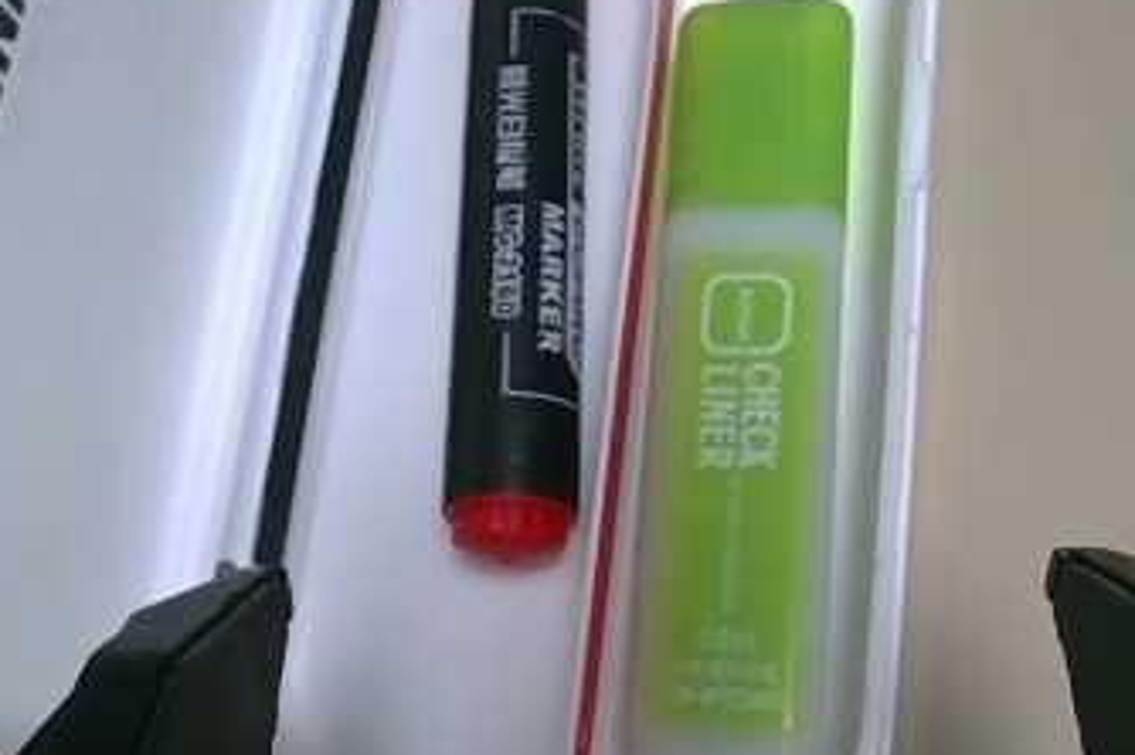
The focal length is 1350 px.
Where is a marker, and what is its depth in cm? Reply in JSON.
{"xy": [521, 202], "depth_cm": 18.4}
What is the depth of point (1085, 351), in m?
0.182
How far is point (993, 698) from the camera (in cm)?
17.1
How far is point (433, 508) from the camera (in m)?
0.185
